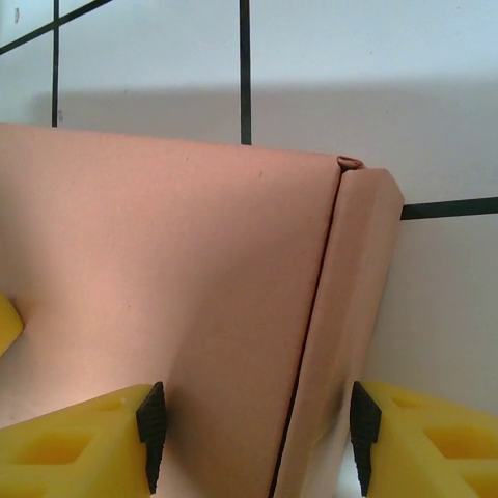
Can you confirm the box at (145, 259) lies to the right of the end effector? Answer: no
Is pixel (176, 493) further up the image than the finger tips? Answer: no
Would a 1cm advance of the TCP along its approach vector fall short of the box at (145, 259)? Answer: yes
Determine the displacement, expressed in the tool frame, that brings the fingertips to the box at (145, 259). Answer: left by 2.8cm, up by 2.5cm, forward by 2.2cm
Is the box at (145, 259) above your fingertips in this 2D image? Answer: yes
